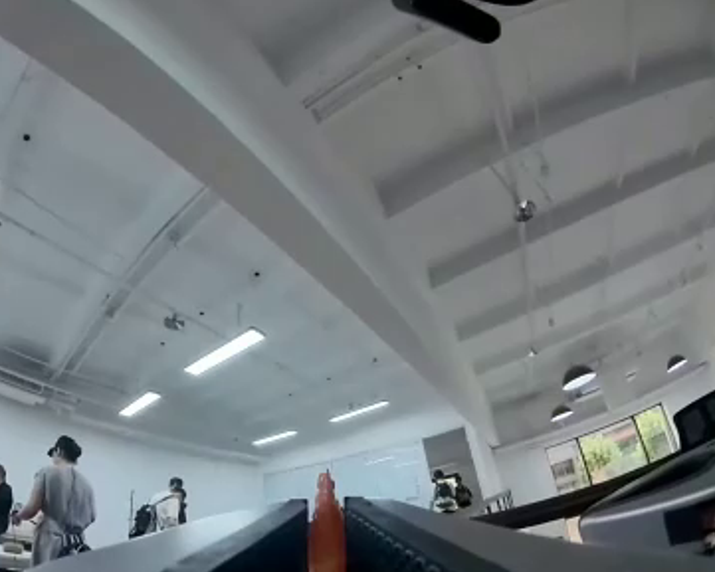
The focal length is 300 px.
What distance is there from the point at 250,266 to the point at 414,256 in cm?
197.4

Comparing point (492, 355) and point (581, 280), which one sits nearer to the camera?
point (581, 280)

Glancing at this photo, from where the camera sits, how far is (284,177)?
1.152 m

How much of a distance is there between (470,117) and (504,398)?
661.0 centimetres

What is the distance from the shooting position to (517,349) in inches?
235.32

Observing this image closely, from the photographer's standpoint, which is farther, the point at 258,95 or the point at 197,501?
the point at 197,501

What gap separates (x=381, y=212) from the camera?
9.455ft

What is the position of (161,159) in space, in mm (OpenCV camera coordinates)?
(-1527, -1096, 2131)

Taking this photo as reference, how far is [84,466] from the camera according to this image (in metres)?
3.278

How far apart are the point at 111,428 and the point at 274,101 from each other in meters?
5.719

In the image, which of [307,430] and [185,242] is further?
[307,430]

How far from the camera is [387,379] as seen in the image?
6262 mm

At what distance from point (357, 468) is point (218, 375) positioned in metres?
3.503

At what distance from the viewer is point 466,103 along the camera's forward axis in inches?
98.08

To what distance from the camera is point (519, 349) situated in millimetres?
5955

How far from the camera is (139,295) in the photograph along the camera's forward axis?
3.036 meters

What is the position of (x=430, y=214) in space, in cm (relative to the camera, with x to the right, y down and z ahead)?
(81.3, -80.7, 339.9)
